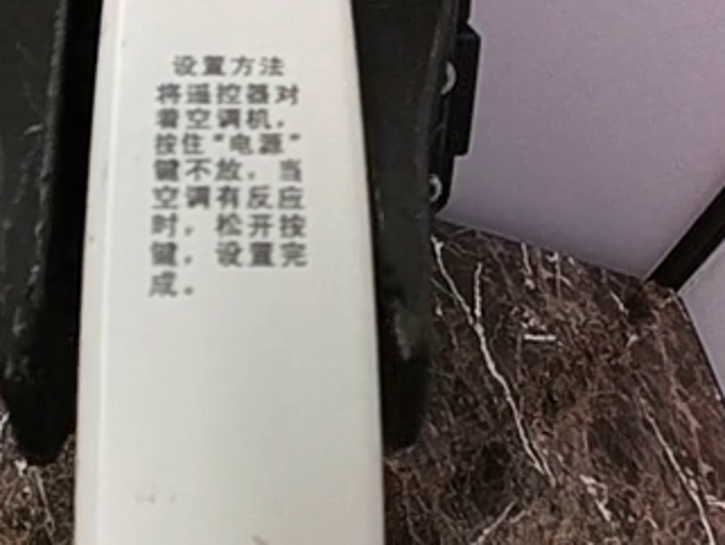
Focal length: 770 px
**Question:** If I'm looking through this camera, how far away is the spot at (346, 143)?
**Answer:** 3.1 in

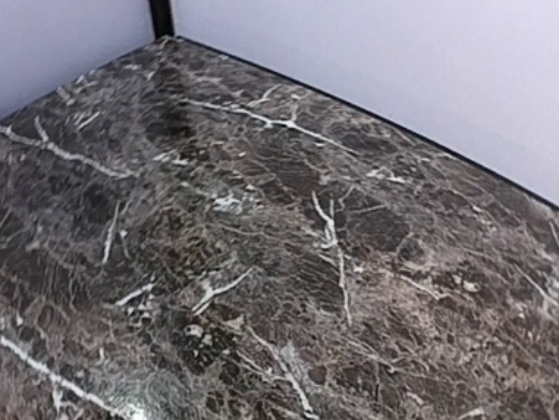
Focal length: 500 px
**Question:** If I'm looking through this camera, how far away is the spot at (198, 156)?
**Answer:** 23.2 in

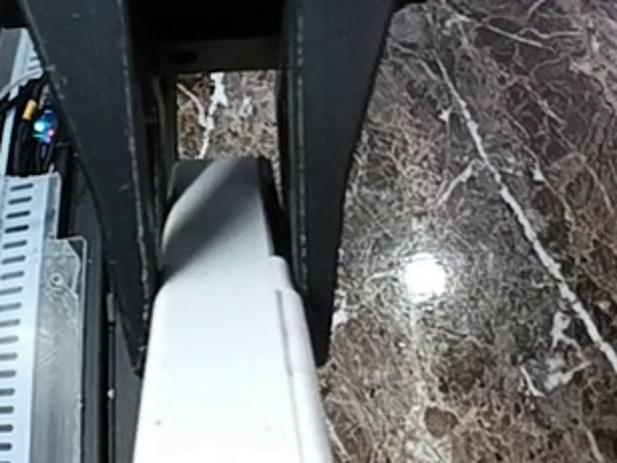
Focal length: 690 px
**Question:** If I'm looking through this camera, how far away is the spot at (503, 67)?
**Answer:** 17.4 in

